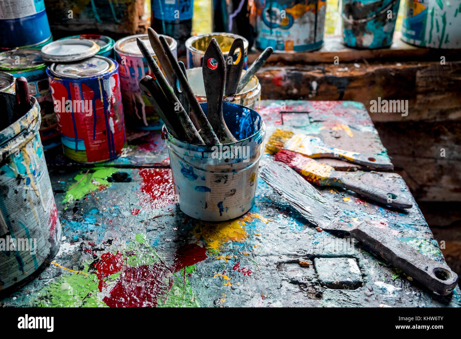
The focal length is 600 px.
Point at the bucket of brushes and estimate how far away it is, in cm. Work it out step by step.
Position in the image: (205, 133)
Opposite edges: (154, 31), (233, 216)
Size in pixels = √((233 - 154)² + (216 - 31)²) = 201 px
Actual size ≈ 24.0 cm
Depth = focal length × actual size / size in pixels = 600 × 24.0 / 201 = 71.6 cm
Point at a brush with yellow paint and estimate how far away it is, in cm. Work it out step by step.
Position in the image: (337, 179)
Opposite edges: (275, 155), (410, 207)
Size in pixels = √((410 - 275)² + (207 - 155)²) = 145 px
Actual size ≈ 19.5 cm
Depth = focal length × actual size / size in pixels = 600 × 19.5 / 145 = 80.7 cm
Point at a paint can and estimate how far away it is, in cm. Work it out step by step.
Position in the image: (219, 168)
Opposite edges: (190, 216), (254, 110)
Size in pixels = √((254 - 190)² + (216 - 110)²) = 124 px
Actual size ≈ 14.9 cm
Depth = focal length × actual size / size in pixels = 600 × 14.9 / 124 = 72.1 cm
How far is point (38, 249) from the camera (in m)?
0.67
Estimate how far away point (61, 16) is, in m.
1.00
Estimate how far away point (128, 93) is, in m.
0.92
